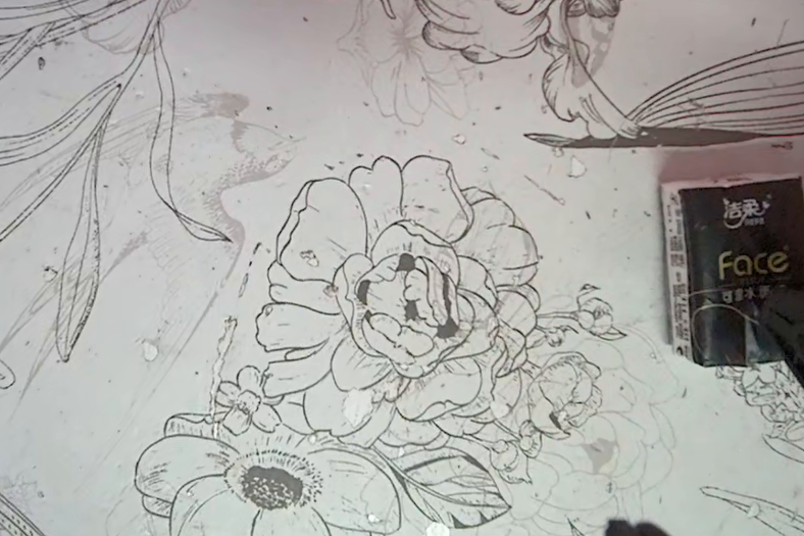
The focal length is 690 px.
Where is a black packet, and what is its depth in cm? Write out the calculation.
Location: (734, 225)
Opposite edges: (732, 178), (743, 364)
Size in the image = sqrt((743 - 732)**2 + (364 - 178)**2) = 186 px
Physical size ~ 6.4 cm
Distance = focal length * physical size / size in the image = 690 * 6.4 / 186 = 23.7 cm
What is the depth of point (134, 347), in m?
0.248
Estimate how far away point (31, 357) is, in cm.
24.4
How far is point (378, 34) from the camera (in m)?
0.256
